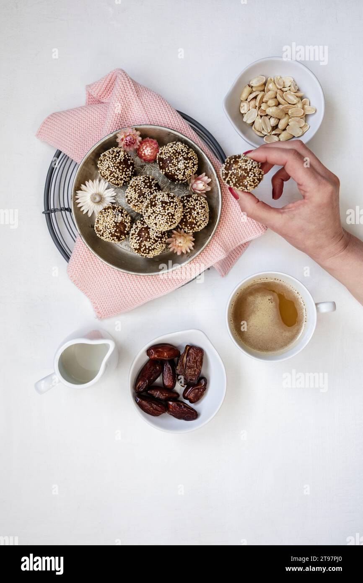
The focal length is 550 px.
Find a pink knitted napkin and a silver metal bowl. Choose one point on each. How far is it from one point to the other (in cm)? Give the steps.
Pink knitted napkin: at (77, 142), depth: about 60.9 cm
Silver metal bowl: at (123, 249), depth: about 61.7 cm
Difference across the image: about 12.8 cm
Depth difference = 61.7 - 60.9 = 0.8 cm
Total distance = sqrt(difference across the image^2 + depth difference^2) = sqrt(12.8^2 + 0.8^2) = 12.8 cm
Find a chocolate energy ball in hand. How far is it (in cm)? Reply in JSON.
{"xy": [242, 173], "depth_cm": 55.0}
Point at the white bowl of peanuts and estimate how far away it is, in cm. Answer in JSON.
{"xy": [276, 102], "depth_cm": 60.8}
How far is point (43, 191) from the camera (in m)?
0.644
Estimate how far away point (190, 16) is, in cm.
63.8
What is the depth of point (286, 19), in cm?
64.1
